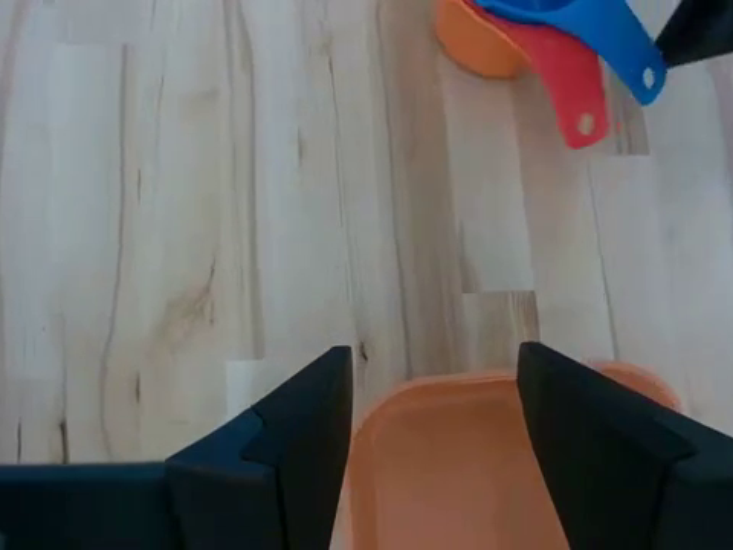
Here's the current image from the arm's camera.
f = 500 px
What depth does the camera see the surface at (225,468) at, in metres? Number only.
0.057

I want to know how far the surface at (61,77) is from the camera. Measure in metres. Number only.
0.291

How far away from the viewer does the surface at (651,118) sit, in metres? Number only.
0.312

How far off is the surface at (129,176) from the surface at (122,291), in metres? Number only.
0.065

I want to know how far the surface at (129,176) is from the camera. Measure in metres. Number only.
0.283

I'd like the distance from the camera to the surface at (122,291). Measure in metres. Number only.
0.271

